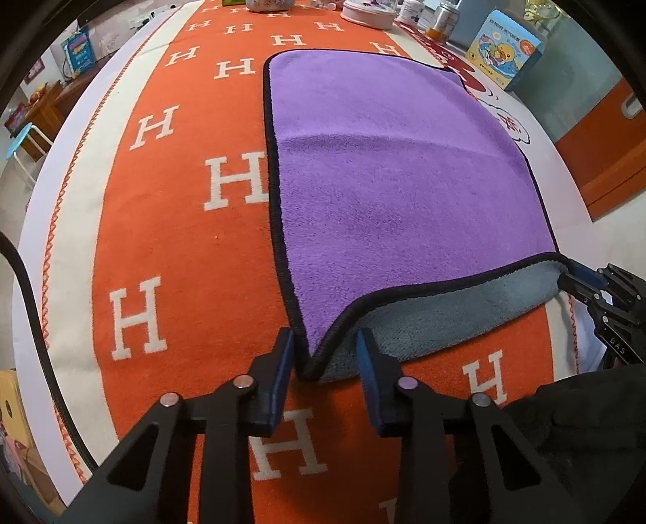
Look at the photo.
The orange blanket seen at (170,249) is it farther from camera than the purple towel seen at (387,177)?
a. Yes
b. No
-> b
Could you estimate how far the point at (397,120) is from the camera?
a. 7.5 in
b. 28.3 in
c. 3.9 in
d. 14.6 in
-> a
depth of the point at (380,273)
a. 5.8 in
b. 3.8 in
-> a
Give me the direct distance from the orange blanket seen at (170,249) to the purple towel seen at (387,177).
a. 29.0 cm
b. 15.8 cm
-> b
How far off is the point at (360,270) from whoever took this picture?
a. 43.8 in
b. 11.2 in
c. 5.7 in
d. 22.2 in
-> c
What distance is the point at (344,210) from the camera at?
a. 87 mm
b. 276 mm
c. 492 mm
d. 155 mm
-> d
